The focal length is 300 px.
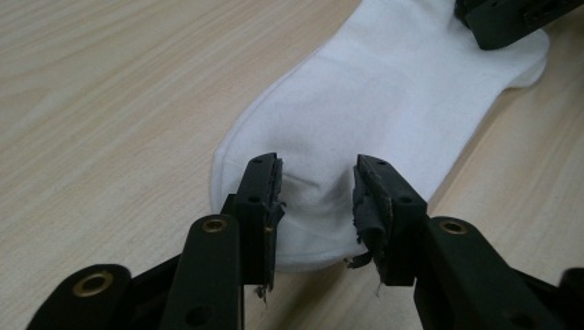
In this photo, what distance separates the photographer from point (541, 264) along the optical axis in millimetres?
110

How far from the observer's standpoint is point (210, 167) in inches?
4.68

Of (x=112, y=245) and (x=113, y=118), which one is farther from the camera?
(x=113, y=118)

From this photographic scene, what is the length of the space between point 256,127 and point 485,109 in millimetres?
108

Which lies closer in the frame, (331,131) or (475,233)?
(475,233)

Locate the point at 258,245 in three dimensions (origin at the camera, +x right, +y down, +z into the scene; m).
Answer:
(-0.008, 0.019, 0.070)

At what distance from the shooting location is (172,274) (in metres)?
0.064

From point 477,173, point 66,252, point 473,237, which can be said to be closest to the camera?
point 473,237

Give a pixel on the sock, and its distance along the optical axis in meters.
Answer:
(386, 103), 0.126 meters

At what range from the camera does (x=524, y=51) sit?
0.514ft

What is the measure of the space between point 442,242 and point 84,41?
18.5cm

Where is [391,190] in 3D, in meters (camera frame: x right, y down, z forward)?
(0.025, 0.006, 0.074)

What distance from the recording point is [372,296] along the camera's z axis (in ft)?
0.336

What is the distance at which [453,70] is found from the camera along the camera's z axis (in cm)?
14.3

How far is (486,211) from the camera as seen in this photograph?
119mm

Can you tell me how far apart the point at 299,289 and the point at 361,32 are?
4.89 inches

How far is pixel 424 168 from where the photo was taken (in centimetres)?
11.1
